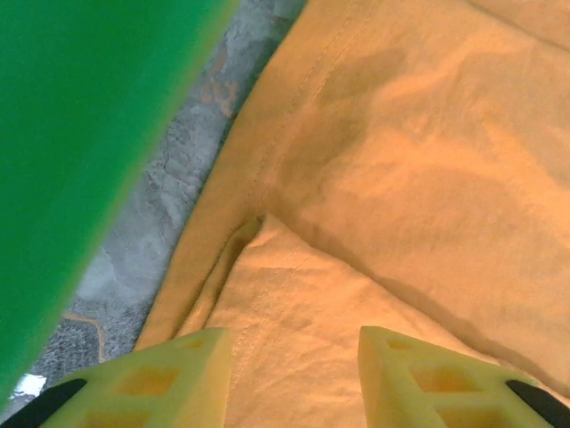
Input: By how much, and which way, is the orange cloth @ (401, 133) off to the side of the gripper? A rough figure will do.
Output: 2 inches to the right
Input: Tell me whether the jaws would still fall short of the orange cloth @ (401, 133) once pushed 2 inches along their axis. True or false?
Output: true
